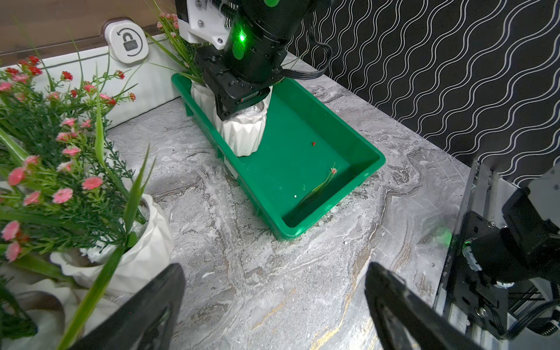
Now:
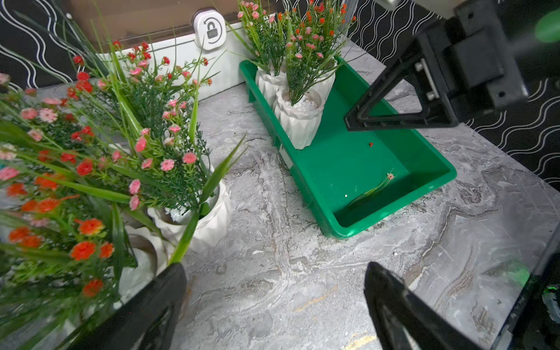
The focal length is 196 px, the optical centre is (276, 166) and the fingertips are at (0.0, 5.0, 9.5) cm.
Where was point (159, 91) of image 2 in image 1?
[59, 111]
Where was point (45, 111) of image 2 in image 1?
out of view
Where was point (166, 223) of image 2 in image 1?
[78, 267]
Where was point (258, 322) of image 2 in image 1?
out of view
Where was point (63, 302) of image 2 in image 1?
out of view
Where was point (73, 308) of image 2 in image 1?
out of view
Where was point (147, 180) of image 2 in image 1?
[37, 219]
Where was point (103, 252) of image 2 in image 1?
out of view
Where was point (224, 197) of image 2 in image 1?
[157, 221]
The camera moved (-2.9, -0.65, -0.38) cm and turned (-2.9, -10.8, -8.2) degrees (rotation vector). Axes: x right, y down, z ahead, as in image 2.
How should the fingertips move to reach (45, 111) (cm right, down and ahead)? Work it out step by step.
Same point in image 1: out of view, so can't triangulate
Depth by eye ≈ 15.6 cm
Right of the camera ≈ -18.5 cm
Down from the camera ≈ -4.0 cm
Offset = (right, down, depth) - fingertips = (-18.5, -4.0, 15.6) - (0.0, 5.0, 9.5) = (-18.5, -9.0, 6.1) cm
Would closing now pinch that exact spot? no
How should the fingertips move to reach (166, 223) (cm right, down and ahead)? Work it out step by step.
Same point in image 1: (78, 267)
Lens distortion: small
Without the rotation = (78, 267) rotated by (2.9, 10.8, 8.2) degrees = (135, 219)
Shift in x = 135 - 166 = -31 px
Pixels from centre = 135 - 276 = -141 px
Depth = (focal length * move right - pixels from centre * move ahead) / shift = (196 * (-2.9) - (-141) * (-0.38)) / (-31) = (-568.4 - 53.58) / (-31) = -621.98 / (-31) = 20.1 cm
Right of the camera ≈ -11.3 cm
Down from the camera ≈ 5.5 cm
Offset = (right, down, depth) - fingertips = (-11.3, 5.5, 20.1) - (0.0, 5.0, 9.5) = (-11.3, 0.5, 10.6) cm
Would closing now pinch that exact spot? no
